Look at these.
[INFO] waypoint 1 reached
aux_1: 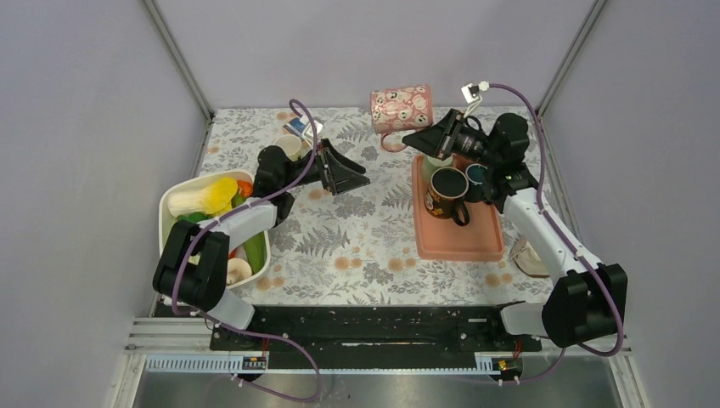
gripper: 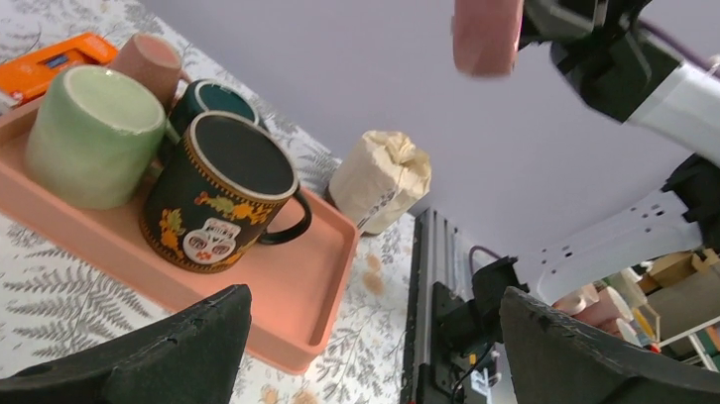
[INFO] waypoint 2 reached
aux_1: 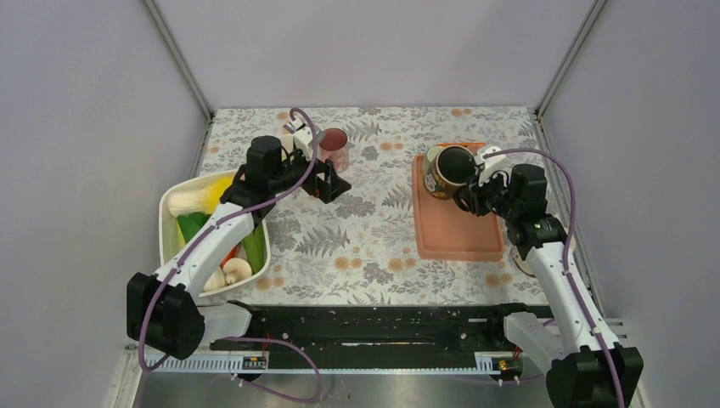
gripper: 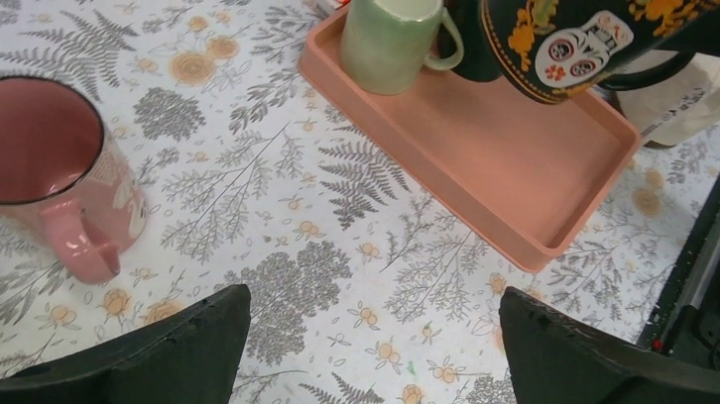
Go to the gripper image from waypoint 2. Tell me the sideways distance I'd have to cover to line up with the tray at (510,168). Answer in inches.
5.7 to the right

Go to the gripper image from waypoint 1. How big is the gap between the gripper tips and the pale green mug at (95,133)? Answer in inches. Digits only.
11.2

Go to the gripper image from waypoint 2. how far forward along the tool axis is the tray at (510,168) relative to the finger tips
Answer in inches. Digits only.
10.7

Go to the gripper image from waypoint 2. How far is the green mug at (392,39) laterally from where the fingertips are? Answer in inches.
0.6 to the right

